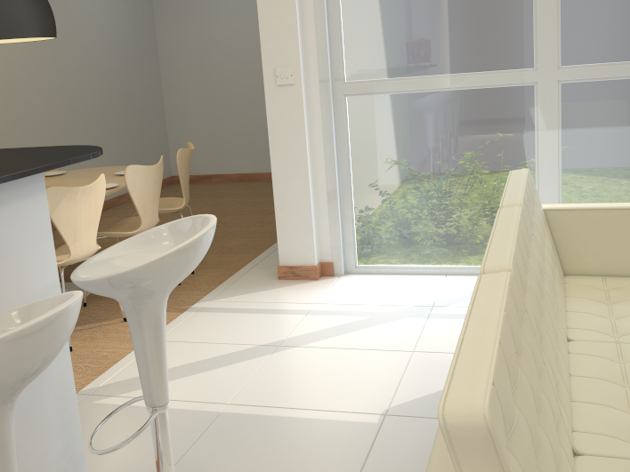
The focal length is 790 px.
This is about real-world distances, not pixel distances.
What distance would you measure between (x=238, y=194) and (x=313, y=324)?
4.67m

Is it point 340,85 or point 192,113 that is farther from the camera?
point 192,113

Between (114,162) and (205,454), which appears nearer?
(205,454)

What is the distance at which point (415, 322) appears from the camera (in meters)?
4.30

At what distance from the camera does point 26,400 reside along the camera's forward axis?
7.67ft

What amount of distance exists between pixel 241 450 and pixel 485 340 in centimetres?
179

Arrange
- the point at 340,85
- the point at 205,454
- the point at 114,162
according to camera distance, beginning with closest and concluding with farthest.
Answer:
1. the point at 205,454
2. the point at 340,85
3. the point at 114,162

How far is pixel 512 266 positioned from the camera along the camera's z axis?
1944 millimetres

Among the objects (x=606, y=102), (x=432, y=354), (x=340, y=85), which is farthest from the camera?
(x=340, y=85)

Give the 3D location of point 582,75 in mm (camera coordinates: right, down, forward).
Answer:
(1552, -936, 4635)

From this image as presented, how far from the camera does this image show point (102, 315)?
4.84m

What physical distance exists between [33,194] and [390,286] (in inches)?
117

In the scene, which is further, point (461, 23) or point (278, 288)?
point (278, 288)

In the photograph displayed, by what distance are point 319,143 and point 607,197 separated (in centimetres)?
178

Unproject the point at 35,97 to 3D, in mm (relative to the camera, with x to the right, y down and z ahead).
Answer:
(-2641, -1310, 7327)

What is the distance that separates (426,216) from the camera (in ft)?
16.7

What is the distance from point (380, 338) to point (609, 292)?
128cm

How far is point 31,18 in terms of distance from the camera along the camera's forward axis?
4.75 metres

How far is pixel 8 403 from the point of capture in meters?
1.62

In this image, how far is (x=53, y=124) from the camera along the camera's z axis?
25.0ft

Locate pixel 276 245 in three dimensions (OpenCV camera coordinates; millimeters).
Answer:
(-310, 78, 6277)

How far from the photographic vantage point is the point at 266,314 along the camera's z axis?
4616 millimetres

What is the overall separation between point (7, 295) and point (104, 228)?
5405mm
